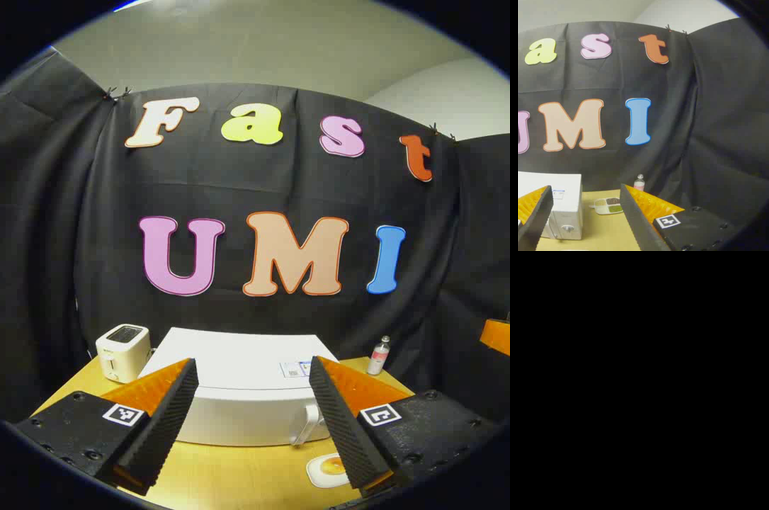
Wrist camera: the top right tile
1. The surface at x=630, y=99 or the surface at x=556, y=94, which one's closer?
surface at x=556, y=94
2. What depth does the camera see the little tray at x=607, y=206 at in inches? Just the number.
24.3
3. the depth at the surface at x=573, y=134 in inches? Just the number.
26.9
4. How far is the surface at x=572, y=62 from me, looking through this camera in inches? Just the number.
26.3
